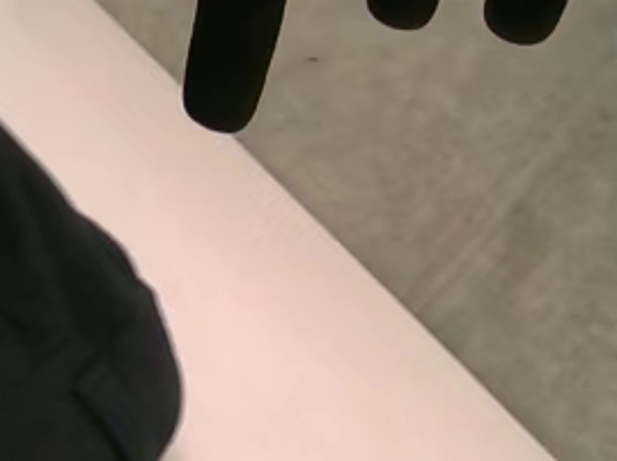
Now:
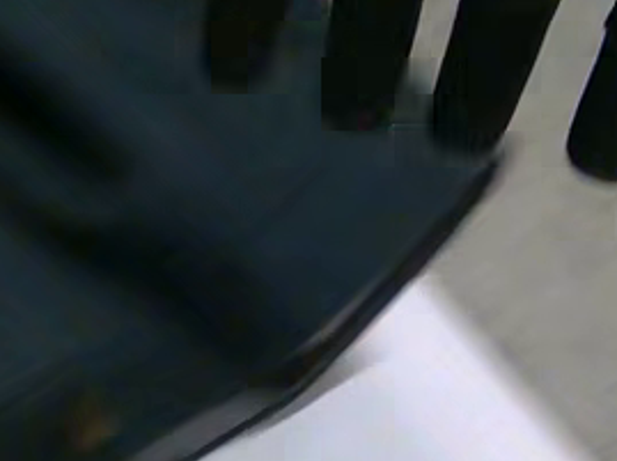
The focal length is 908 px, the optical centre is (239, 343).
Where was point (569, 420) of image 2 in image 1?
out of view
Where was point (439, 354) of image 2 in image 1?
out of view
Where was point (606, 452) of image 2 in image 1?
out of view
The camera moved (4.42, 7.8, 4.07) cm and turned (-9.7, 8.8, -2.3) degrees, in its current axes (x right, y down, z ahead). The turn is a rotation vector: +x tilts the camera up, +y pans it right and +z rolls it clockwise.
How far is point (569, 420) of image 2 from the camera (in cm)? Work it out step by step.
In image 1: out of view, so can't triangulate
Estimated depth ~ 60.8 cm
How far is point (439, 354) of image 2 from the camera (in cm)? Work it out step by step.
In image 1: out of view, so can't triangulate
Estimated depth ~ 56.5 cm
